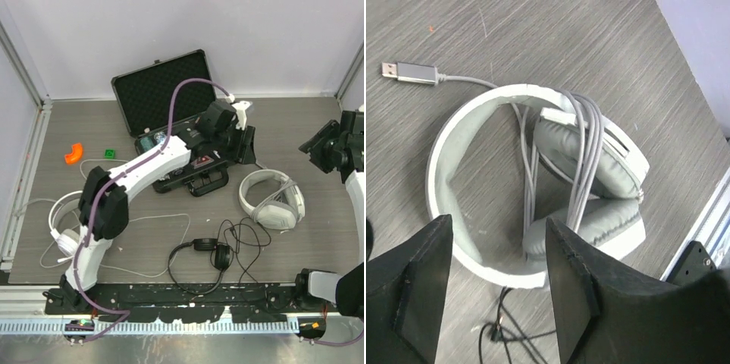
Q1. whats the distance to the USB plug near x=409, y=73 from the gripper fingers
Use centimetres.
A1. 19.3 cm

